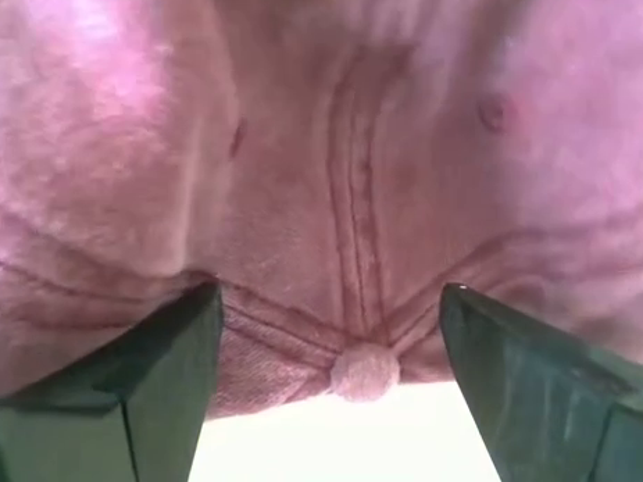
Tell me if the top button seen at column 364, row 371 is up or down from the maroon cap seen at column 321, row 147 in this photo. down
Should the robot shift its gripper right or left to close the space between the gripper and the top button seen at column 364, row 371? right
